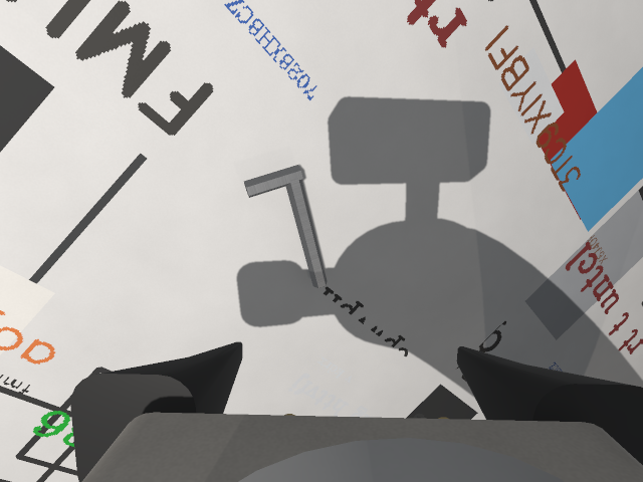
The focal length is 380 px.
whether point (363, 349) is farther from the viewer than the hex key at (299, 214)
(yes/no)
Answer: yes
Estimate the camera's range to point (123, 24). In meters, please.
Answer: About 0.151 m.
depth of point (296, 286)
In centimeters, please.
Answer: Its depth is about 22.4 cm.
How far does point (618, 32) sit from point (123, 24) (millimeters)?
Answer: It comes to 266 mm.
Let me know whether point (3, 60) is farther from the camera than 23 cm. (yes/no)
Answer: no
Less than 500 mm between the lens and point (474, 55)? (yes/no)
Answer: yes
